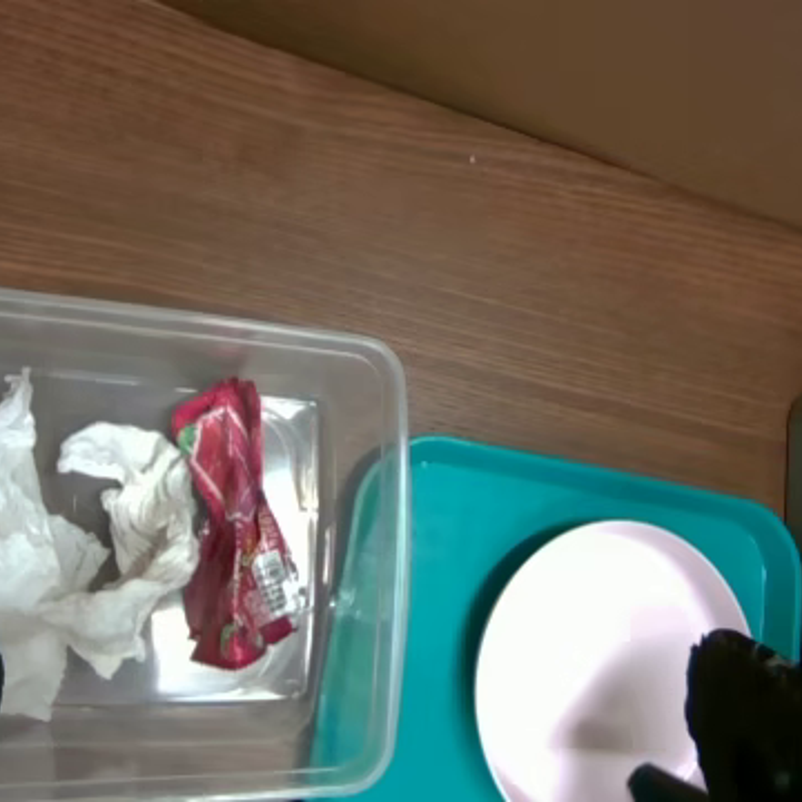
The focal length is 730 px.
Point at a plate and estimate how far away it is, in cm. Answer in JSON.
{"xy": [609, 602], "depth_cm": 42.9}
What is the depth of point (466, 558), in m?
0.420
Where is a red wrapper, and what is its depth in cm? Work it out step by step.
Pixel: (239, 598)
Edge pixels: (220, 385), (248, 662)
Size in pixels = √((248 - 220)² + (662 - 385)²) = 278 px
Real size ≈ 13.2 cm
Depth = focal length × real size / size in pixels = 730 × 13.2 / 278 = 34.7 cm
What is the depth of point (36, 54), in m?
0.399
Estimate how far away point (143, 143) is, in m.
0.408
